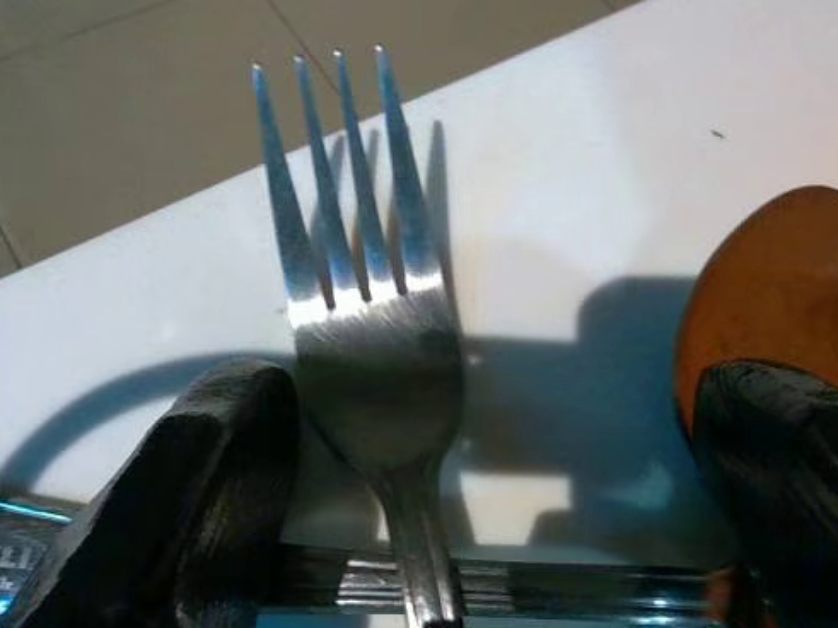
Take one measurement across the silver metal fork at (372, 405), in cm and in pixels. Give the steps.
Physical span ≈ 2.3 cm
Edge pixels: (309, 415), (460, 393)
Apparent span = √((460 − 309)² + (415 − 393)²) = 153 px
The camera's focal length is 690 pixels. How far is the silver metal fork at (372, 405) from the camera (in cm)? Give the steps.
Depth = focal length × physical span / apparent span = 690 × 2.3 / 153 = 10.4 cm
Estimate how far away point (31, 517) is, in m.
0.097
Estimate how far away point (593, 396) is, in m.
0.115
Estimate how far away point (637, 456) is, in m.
0.111
